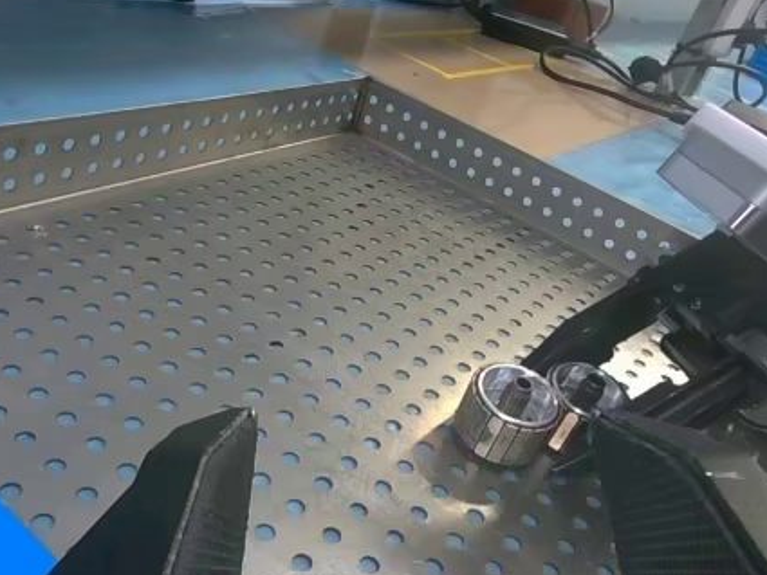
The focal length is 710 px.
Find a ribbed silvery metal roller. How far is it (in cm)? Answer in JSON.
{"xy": [508, 413], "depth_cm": 26.9}
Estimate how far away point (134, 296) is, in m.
0.28
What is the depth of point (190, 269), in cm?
30.6
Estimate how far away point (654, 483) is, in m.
0.08
